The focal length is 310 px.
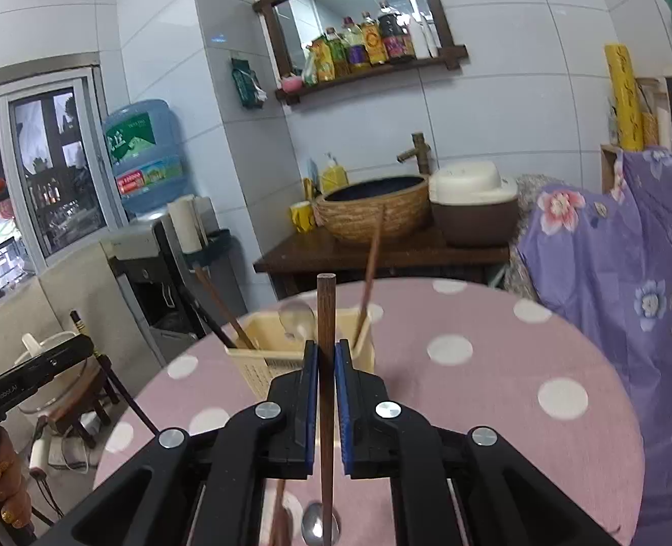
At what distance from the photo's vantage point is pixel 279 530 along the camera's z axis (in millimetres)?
232

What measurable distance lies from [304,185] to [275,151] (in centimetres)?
20.3

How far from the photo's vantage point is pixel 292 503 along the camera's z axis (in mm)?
269

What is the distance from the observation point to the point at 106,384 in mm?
583

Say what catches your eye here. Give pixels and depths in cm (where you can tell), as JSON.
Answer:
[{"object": "purple flowered cloth", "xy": [654, 297]}, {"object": "metal spoon", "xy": [316, 525]}, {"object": "cream basket", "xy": [268, 354], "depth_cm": 28.1}, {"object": "brown wooden chopstick", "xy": [327, 399]}]

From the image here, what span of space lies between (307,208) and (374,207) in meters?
0.44

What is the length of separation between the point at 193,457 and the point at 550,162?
1.29 meters

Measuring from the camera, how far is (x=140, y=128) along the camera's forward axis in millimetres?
785

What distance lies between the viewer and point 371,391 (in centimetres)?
8.9

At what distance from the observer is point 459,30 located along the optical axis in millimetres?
812

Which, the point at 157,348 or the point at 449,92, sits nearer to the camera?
the point at 449,92

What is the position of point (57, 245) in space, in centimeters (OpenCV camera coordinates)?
(-107.3, -10.5, 84.1)

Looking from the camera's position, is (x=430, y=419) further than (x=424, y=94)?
No

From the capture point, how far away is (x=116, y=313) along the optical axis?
980 mm

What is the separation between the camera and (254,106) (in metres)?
0.99

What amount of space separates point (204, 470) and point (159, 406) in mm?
511

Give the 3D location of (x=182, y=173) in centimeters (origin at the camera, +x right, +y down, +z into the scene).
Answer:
(-54.9, -35.7, 98.2)

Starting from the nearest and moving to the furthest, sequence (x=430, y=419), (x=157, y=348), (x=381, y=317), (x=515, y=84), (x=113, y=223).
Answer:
(x=430, y=419)
(x=381, y=317)
(x=515, y=84)
(x=113, y=223)
(x=157, y=348)
